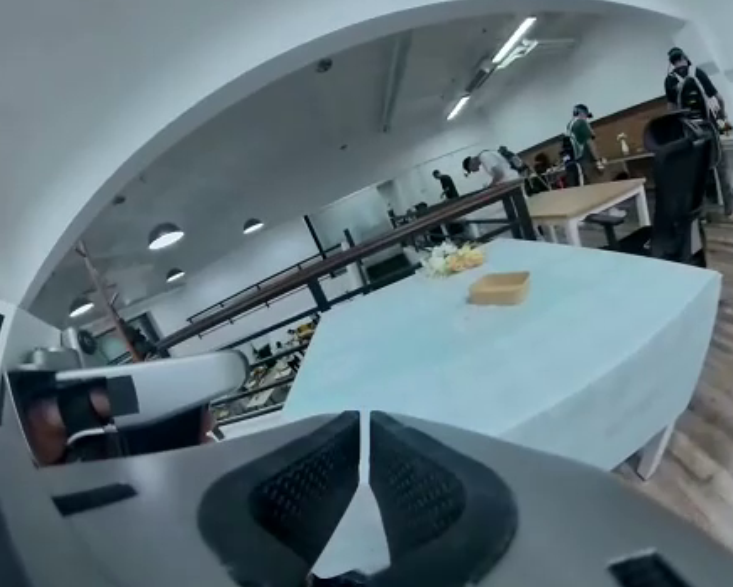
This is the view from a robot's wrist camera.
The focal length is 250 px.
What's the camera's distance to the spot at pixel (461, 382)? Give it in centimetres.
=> Approximately 42.9 cm.
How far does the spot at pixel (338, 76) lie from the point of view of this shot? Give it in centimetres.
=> Approximately 321.7 cm.
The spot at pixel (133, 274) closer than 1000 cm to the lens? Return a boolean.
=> True
